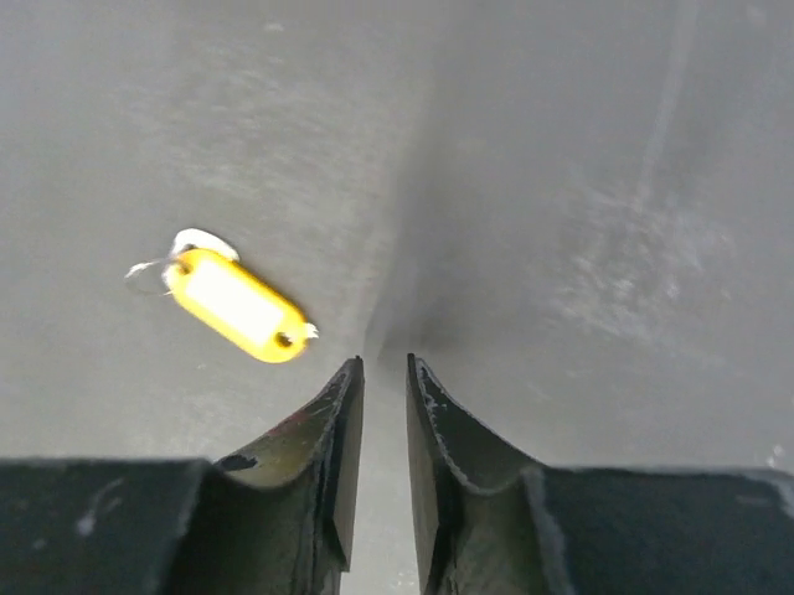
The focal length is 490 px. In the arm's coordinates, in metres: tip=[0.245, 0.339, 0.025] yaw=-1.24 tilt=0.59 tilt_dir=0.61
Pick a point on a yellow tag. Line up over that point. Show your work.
Yellow tag: at (211, 285)
Going straight down, the gripper lands at: (390, 354)
Offset right in the picture ≈ -0.057 m
Offset up in the picture ≈ 0.022 m
Picture right, in the arm's axes = (cos(yaw), sin(yaw)) = (cos(-1.24), sin(-1.24)) = (0.325, -0.946)
Picture up, in the arm's axes = (-sin(yaw), cos(yaw)) = (0.946, 0.325)
Move = offset right × picture right + offset up × picture up = -0.057 × (0.325, -0.946) + 0.022 × (0.946, 0.325) = (0.002, 0.061) m
Goal = tip + move = (0.245, 0.339) + (0.002, 0.061) = (0.247, 0.400) m
Distance to move = √(0.002² + 0.061²) = 0.061 m
Lined up already (within 0.02 m)? 0.061 ≥ 0.02, so no
